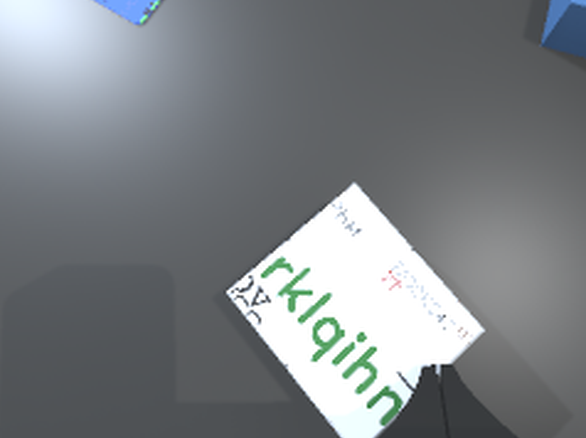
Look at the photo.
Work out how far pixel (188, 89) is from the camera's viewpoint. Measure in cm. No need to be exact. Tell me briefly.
From where the picture was taken, pixel (188, 89) is about 23 centimetres away.
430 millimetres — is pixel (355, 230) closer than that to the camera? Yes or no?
yes
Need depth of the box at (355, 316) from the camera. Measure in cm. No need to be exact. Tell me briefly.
Looking through the camera, the box at (355, 316) is about 17 centimetres away.
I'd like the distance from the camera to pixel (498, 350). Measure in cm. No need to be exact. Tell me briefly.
Relative to the camera, pixel (498, 350) sits at a depth of 20 centimetres.
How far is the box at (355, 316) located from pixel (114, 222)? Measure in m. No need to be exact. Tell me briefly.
Pixel (114, 222) lies at a distance from the box at (355, 316) of about 0.11 metres.
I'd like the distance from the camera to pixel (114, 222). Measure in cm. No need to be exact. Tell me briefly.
Pixel (114, 222) lies at roughly 23 centimetres from the camera.
